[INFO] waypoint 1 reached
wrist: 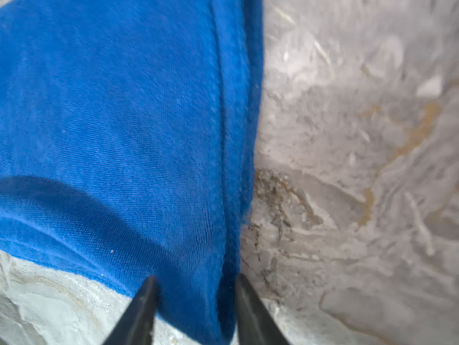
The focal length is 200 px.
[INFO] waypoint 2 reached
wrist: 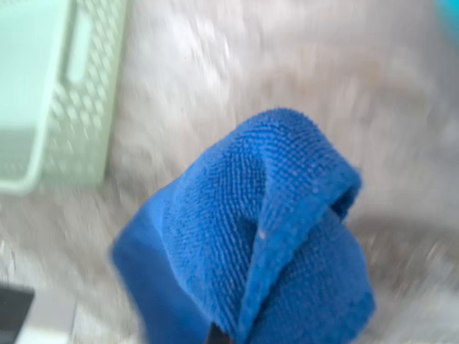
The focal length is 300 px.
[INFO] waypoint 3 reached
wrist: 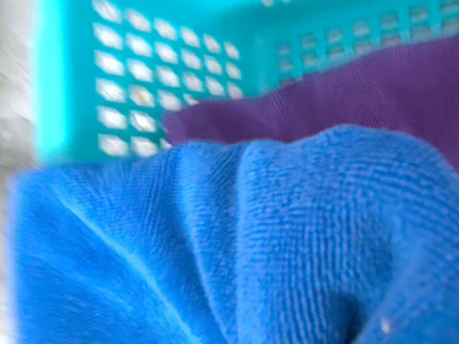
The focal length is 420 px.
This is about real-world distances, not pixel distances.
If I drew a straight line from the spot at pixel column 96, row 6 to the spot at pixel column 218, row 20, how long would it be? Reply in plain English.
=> The distance from the spot at pixel column 96, row 6 to the spot at pixel column 218, row 20 is 2.5 inches.
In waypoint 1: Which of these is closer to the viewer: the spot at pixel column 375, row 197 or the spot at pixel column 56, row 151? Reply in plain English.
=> Of the spot at pixel column 56, row 151 and the spot at pixel column 375, row 197, the one nearer the lens is the spot at pixel column 375, row 197.
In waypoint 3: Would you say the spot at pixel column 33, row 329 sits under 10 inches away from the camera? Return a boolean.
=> True
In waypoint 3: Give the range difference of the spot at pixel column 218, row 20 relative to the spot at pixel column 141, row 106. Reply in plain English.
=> Subtracting the depth of the spot at pixel column 141, row 106 from that of the spot at pixel column 218, row 20 gives 1.2 inches.
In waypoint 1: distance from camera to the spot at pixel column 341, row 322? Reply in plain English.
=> The z-distance from the camera to the spot at pixel column 341, row 322 is 3.8 inches.
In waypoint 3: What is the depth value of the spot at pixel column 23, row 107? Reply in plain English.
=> The spot at pixel column 23, row 107 appears at a camera distance of 14.5 inches.
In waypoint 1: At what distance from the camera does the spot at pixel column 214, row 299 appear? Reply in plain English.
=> The depth of the spot at pixel column 214, row 299 is 3.7 inches.
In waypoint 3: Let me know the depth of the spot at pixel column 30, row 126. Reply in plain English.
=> The camera sees the spot at pixel column 30, row 126 at a depth of 14.3 inches.
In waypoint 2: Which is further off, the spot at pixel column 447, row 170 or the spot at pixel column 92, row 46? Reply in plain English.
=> Between the spot at pixel column 447, row 170 and the spot at pixel column 92, row 46, the object deeper in the scene is the spot at pixel column 92, row 46.
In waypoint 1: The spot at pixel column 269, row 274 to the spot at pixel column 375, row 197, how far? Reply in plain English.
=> The Euclidean distance from the spot at pixel column 269, row 274 to the spot at pixel column 375, row 197 measures 2.1 inches.
